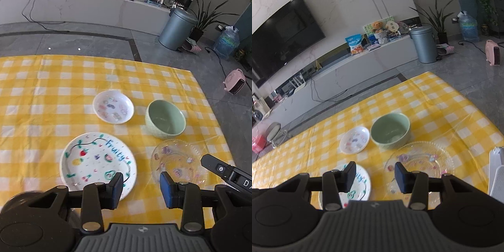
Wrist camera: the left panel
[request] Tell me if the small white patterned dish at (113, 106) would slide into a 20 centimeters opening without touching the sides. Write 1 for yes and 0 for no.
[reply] 1
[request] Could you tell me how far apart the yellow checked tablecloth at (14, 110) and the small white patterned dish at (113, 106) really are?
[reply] My estimate is 23.7 centimeters.
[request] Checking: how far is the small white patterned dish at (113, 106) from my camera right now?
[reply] 40.5 centimeters.
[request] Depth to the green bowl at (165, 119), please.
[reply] Looks like 42.7 centimeters.
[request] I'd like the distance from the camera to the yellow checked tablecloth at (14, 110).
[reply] Somewhere near 30.5 centimeters.
